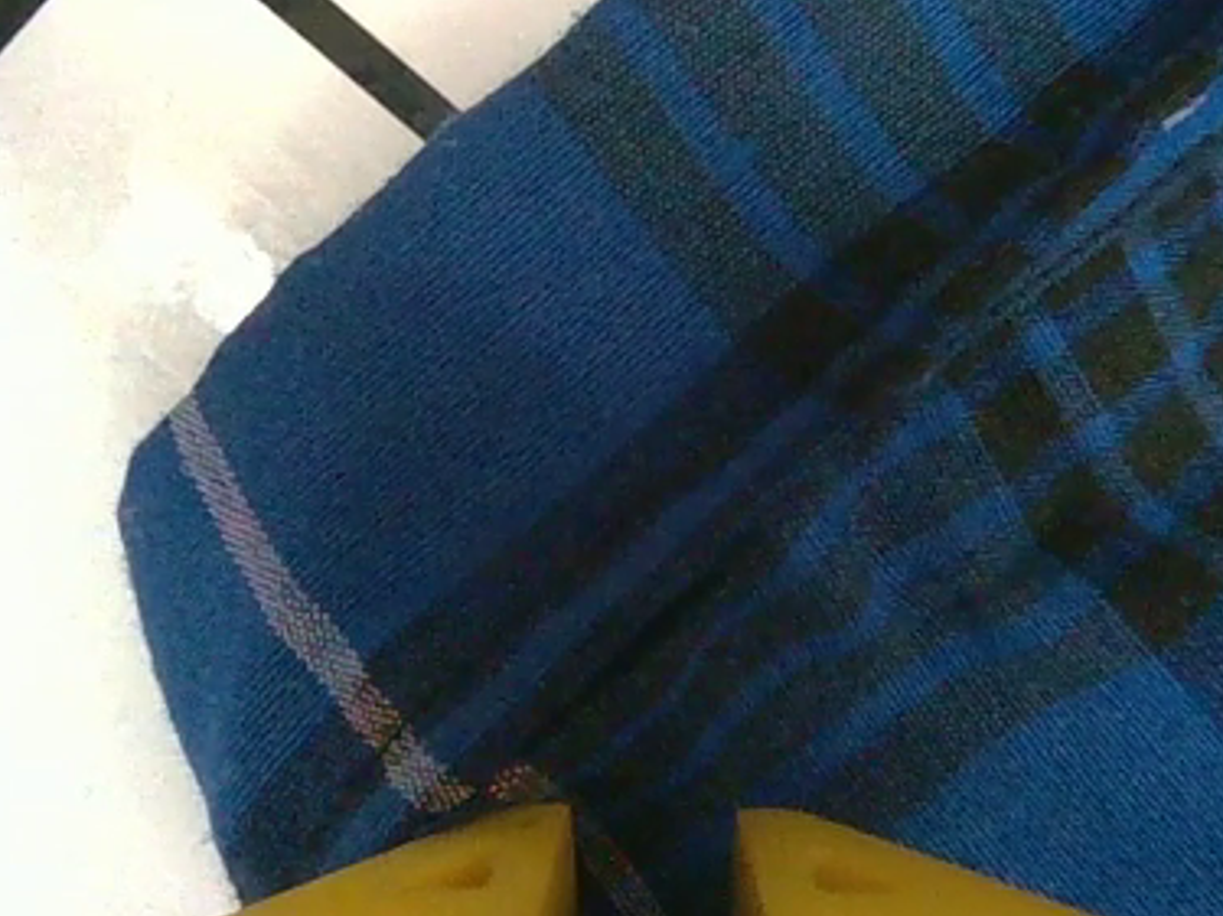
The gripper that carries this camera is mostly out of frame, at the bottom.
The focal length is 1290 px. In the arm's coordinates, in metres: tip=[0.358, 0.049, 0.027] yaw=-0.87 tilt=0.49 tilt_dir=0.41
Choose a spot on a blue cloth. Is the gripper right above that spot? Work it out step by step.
Blue cloth: at (1022, 379)
Where the gripper would land: (646, 865)
Error right in the picture ≈ 0.030 m
Error up in the picture ≈ 0.036 m
Picture right, in the arm's axes = (cos(yaw), sin(yaw)) = (cos(-0.87), sin(-0.87)) = (0.645, -0.764)
Picture up, in the arm's axes = (-sin(yaw), cos(yaw)) = (0.764, 0.645)
Move = error right · picture right + error up · picture up = 0.030 · (0.645, -0.764) + 0.036 · (0.764, 0.645) = (0.047, 0.000) m
New position = tip + move = (0.358, 0.049) + (0.047, 0.000) = (0.405, 0.049) m
Distance to move = √(0.047² + 0.000²) = 0.047 m
Lined up (within 0.02 m)? 0.047 ≥ 0.02, so no
